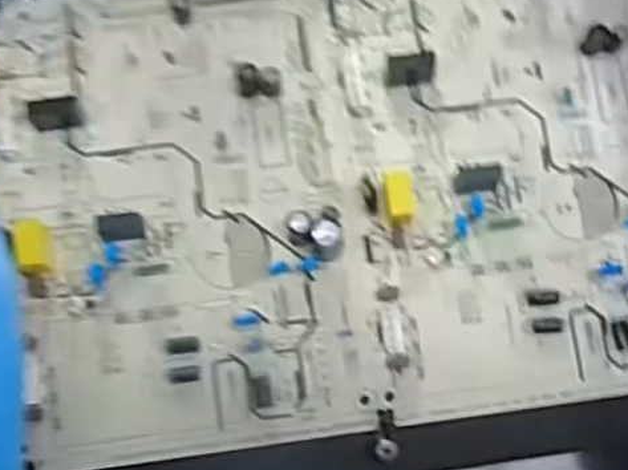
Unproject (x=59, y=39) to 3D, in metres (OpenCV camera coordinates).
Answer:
(-0.107, -0.081, 0.366)

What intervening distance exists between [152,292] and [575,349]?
0.570ft

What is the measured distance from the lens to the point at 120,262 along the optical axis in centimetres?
33.4

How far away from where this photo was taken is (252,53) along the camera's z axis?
0.363 meters

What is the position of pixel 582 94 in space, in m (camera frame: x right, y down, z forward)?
(0.114, -0.058, 0.356)

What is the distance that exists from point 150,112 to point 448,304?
5.82 inches

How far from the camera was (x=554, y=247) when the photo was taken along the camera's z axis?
0.337m

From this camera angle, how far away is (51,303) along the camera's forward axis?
32.9cm

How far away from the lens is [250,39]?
0.365 metres

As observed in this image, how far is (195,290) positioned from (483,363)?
12.1 centimetres

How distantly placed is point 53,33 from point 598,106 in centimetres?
23.3

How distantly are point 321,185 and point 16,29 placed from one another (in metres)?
0.146

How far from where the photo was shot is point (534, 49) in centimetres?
36.2

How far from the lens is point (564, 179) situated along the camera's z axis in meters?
0.346

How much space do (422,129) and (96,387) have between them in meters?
0.172

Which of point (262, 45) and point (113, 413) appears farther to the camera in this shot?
point (262, 45)

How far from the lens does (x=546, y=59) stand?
1.182ft

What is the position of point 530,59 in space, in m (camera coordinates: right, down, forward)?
(0.093, -0.073, 0.361)

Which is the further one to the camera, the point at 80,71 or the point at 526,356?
the point at 80,71

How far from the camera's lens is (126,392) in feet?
1.056
